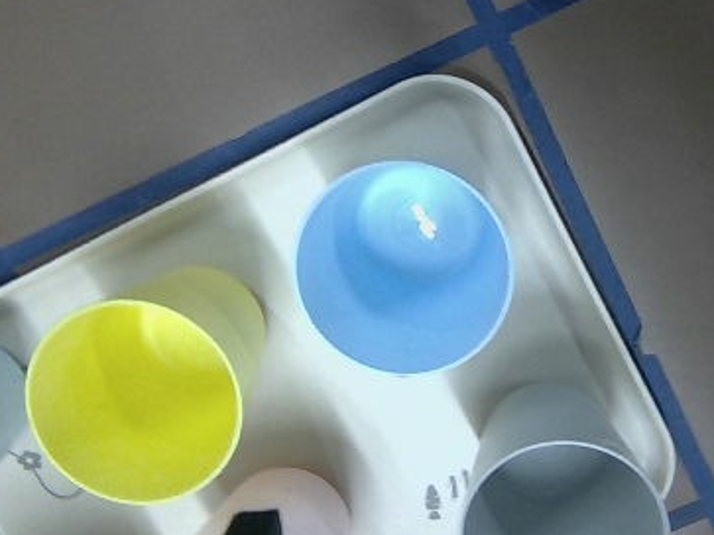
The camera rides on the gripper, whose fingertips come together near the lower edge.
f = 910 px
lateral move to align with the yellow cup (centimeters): 15.5 to the left
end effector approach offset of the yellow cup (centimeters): 20.4
